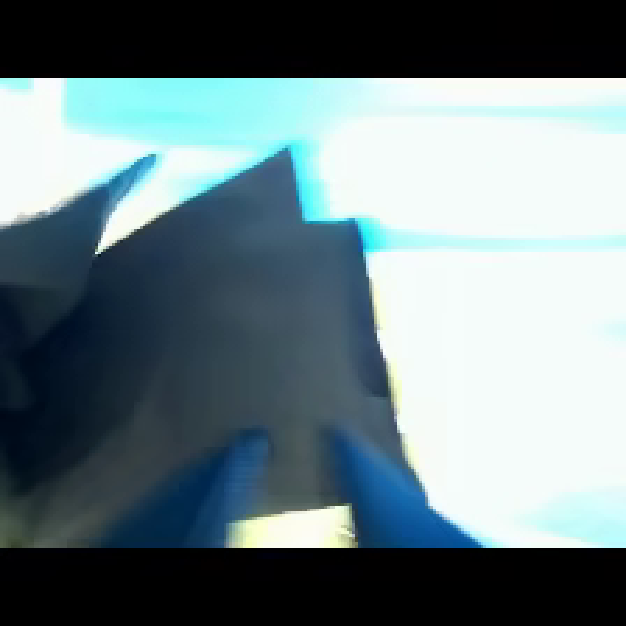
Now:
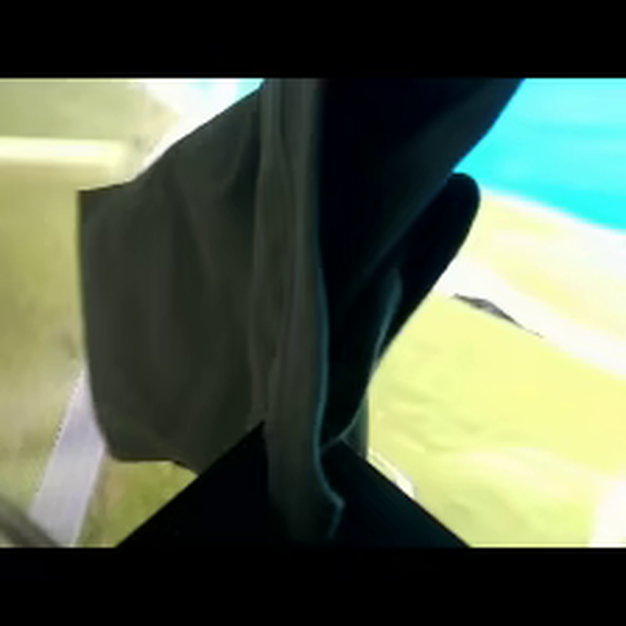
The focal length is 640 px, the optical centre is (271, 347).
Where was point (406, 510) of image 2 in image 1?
on the gripper
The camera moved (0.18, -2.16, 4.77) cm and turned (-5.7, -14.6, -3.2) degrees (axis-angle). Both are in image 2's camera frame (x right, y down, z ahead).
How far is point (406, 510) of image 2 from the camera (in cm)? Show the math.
In image 1: it moves with the camera, so can't triangulate
Depth by eye ≈ 11.7 cm
